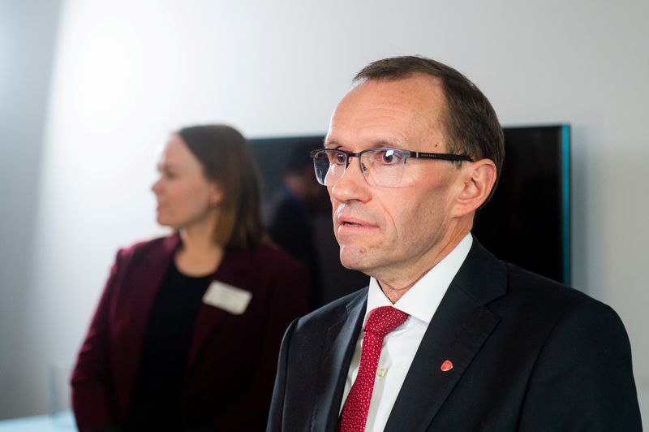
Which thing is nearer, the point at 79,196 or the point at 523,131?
the point at 523,131

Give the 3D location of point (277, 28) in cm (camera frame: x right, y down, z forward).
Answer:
(-23, -91, 363)

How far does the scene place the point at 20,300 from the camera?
17.1 feet

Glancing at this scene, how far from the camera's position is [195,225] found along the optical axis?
3027 millimetres

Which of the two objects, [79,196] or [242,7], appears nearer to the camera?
[242,7]

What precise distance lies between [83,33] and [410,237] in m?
4.09

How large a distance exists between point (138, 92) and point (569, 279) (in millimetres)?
2959

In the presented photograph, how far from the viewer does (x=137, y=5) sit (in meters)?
4.49

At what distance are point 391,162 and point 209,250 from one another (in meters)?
1.69

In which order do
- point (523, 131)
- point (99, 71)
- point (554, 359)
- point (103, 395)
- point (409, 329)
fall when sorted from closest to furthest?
point (554, 359) → point (409, 329) → point (523, 131) → point (103, 395) → point (99, 71)

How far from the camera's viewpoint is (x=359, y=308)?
156 cm

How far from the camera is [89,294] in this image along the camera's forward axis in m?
4.70

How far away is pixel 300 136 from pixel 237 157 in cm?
28

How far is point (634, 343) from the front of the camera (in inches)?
91.3

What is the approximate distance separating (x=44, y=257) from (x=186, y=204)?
99.7 inches

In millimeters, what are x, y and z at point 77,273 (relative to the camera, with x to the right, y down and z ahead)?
(-1587, 367, 4801)

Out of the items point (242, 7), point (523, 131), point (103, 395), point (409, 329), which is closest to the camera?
point (409, 329)

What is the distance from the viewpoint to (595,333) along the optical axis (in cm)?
121

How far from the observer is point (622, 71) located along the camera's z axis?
2.34 meters

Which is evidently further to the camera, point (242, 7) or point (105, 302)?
point (242, 7)

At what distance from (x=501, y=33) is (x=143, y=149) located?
8.05ft

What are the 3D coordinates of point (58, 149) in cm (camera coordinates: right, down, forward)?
(-179, -44, 502)

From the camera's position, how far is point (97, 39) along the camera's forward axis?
15.7 ft
